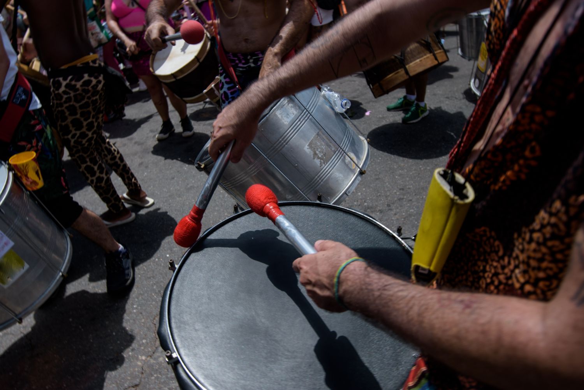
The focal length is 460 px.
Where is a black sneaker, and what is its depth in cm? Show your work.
Position in the image: (119, 271)
Edge pixels: (116, 293), (122, 247)
Size in pixels = √((122 − 116)² + (293 − 247)²) = 46 px
Physical size ≈ 16.9 cm
Distance from the camera = focal length × physical size / size in pixels = 460 × 16.9 / 46 = 169.0 cm
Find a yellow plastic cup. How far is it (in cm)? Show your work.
Position in the image: (27, 169)
Edge pixels: (18, 153), (38, 189)
Size in pixels = √((38 − 18)² + (189 − 153)²) = 41 px
Physical size ≈ 11.5 cm
Distance from the camera = focal length × physical size / size in pixels = 460 × 11.5 / 41 = 129.0 cm
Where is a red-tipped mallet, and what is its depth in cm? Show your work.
Position in the image: (198, 208)
Edge pixels: (180, 245), (232, 141)
Size in pixels = √((232 − 180)² + (245 − 141)²) = 116 px
Physical size ≈ 25.5 cm
Distance from the camera = focal length × physical size / size in pixels = 460 × 25.5 / 116 = 101.1 cm
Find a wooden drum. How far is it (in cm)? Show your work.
Position in the image: (406, 65)
Edge pixels: (369, 86), (441, 45)
Size in pixels = √((441 − 369)² + (86 − 45)²) = 83 px
Physical size ≈ 38.3 cm
Distance from the camera = focal length × physical size / size in pixels = 460 × 38.3 / 83 = 212.3 cm
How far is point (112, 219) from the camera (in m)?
1.991
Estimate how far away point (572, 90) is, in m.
0.548
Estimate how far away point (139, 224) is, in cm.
203.0
